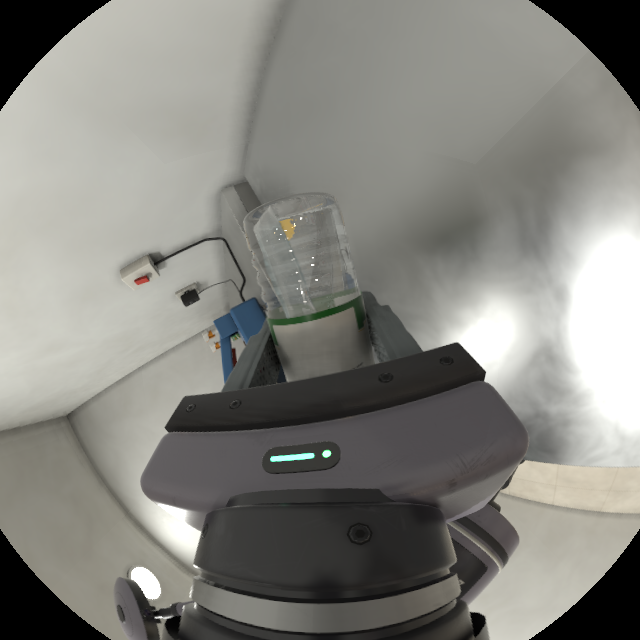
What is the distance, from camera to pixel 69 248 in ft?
0.728

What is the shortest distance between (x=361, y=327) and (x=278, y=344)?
50mm

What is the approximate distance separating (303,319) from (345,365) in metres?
0.036

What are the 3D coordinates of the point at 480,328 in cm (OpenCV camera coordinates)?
(13.0, 0.7, 15.5)

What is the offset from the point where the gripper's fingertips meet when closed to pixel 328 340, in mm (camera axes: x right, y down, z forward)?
(3, 14, -64)

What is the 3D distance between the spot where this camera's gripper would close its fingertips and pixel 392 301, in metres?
0.091

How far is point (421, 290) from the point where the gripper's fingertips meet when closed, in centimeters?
9.4

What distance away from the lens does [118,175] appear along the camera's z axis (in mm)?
200

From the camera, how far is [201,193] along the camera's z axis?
0.371 meters

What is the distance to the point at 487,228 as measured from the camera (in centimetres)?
11.6

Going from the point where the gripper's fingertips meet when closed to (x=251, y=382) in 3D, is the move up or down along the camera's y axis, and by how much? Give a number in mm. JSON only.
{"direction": "down", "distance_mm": 33}

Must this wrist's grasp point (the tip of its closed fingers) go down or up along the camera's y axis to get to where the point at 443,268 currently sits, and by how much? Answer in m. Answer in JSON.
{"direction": "up", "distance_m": 0.038}

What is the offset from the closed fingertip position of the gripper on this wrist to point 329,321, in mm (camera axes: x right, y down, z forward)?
(4, 4, -66)

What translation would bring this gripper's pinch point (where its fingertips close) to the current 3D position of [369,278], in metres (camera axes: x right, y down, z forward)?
(0.054, -0.042, 0.062)

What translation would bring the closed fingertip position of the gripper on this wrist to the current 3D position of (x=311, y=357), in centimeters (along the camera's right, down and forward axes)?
(-0.6, 2.4, -6.1)

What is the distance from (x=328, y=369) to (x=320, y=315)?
0.102 feet

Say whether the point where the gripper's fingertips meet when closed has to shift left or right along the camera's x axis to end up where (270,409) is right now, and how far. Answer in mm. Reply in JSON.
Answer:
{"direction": "left", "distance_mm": 16}

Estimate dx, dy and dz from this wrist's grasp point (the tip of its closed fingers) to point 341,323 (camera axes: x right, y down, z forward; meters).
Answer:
(0.010, 0.005, -0.063)

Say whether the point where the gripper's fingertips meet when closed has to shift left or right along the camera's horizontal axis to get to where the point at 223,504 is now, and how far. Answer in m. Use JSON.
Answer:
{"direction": "left", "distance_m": 0.024}

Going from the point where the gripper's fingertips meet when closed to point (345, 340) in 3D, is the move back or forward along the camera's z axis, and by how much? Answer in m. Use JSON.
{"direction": "back", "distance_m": 0.061}
